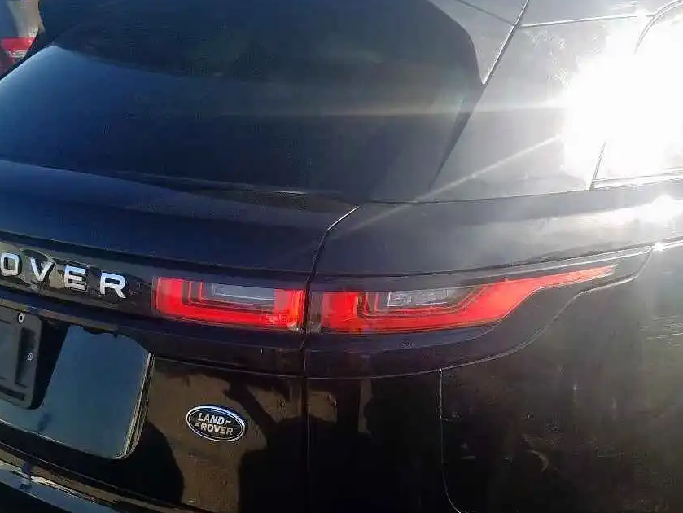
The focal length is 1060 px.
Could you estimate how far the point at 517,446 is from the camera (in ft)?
5.74

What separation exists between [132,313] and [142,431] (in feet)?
0.69

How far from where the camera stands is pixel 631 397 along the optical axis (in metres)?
1.84

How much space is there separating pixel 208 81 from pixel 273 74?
15 cm

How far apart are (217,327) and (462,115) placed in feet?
1.92

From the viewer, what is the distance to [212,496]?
1.81 m

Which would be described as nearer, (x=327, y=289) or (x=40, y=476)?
(x=327, y=289)

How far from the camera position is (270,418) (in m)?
1.73

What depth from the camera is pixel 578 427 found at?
5.89 ft

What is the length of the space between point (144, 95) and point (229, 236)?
0.61m

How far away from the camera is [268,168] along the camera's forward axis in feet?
6.44

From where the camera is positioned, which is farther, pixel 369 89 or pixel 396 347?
pixel 369 89

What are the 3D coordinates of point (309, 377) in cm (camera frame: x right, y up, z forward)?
(-5, -19, 169)

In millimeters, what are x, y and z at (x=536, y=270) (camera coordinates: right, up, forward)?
(325, -23, 1766)

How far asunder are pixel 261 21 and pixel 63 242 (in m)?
0.65

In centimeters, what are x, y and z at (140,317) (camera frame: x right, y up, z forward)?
(-34, -10, 182)

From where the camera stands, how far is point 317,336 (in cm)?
169

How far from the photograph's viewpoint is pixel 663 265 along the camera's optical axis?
192 centimetres

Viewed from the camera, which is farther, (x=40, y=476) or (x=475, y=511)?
(x=40, y=476)

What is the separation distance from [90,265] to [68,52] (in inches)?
33.3

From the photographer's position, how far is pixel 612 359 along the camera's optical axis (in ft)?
5.96
